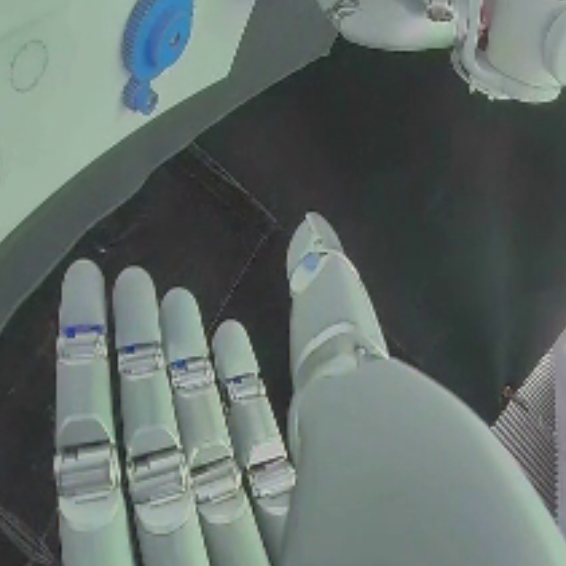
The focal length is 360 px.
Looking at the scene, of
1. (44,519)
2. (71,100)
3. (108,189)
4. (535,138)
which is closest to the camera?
(71,100)

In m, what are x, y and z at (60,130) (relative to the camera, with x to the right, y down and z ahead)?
(-0.143, -0.083, 0.212)

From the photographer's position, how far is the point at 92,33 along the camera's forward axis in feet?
0.627

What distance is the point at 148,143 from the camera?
336mm

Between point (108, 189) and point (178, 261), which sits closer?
point (108, 189)

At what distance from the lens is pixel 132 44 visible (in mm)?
214

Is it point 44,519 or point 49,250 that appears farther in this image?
point 44,519

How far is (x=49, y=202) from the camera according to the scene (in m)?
0.241

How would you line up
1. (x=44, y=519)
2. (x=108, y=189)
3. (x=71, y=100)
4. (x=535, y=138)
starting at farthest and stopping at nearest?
(x=535, y=138)
(x=44, y=519)
(x=108, y=189)
(x=71, y=100)

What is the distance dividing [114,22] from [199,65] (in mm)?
139

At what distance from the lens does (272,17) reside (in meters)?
0.406

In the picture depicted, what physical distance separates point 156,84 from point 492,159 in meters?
0.925

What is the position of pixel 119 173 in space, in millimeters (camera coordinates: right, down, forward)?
(-147, -83, 315)

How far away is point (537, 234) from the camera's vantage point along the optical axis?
94.2cm

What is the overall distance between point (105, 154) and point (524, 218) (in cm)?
107.8

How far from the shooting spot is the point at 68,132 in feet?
0.725

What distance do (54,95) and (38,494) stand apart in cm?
62.3

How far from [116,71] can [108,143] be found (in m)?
0.053

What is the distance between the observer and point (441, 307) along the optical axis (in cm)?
107.0

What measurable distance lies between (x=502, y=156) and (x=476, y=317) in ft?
1.388

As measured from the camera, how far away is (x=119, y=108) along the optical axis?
260mm

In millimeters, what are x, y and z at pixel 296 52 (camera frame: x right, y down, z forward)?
(12, -304, 568)

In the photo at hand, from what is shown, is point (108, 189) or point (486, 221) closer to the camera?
point (108, 189)
